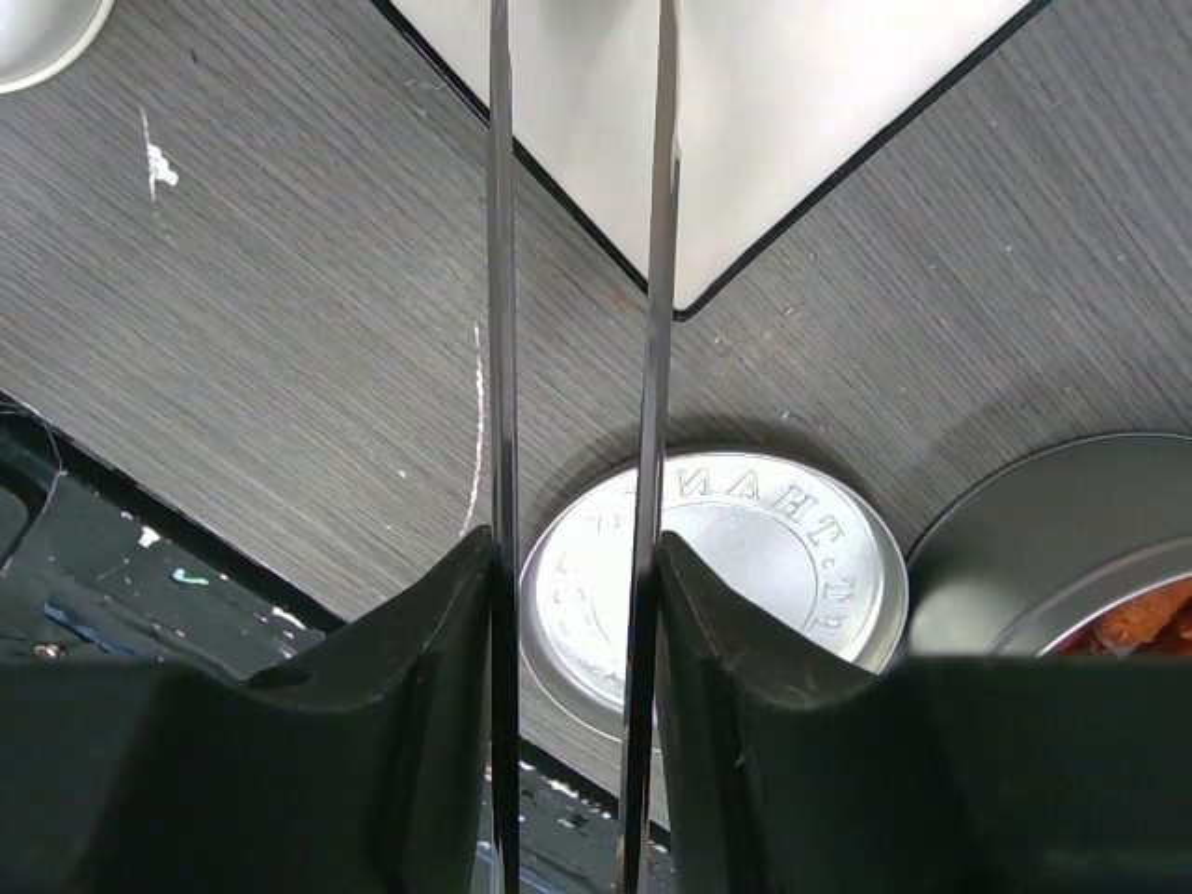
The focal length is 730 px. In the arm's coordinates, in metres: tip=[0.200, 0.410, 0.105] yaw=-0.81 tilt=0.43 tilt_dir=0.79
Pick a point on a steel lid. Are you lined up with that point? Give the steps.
Steel lid: pixel (792, 539)
Where the gripper would land: (582, 387)
Offset right in the picture ≈ 0.074 m
Offset up in the picture ≈ -0.056 m
Picture right, in the arm's axes = (cos(yaw), sin(yaw)) = (cos(-0.81), sin(-0.81)) = (0.689, -0.724)
Picture up, in the arm's axes = (-sin(yaw), cos(yaw)) = (0.724, 0.689)
Move = offset right * picture right + offset up * picture up = 0.074 * (0.689, -0.724) + (-0.056) * (0.724, 0.689) = (0.010, -0.092) m
Goal = tip + move = (0.200, 0.410) + (0.010, -0.092) = (0.210, 0.318) m
Length of the move = sqrt(0.010^2 + (-0.092)^2) = 0.093 m
Lined up (within 0.02 m)? 0.093 >= 0.02, so no
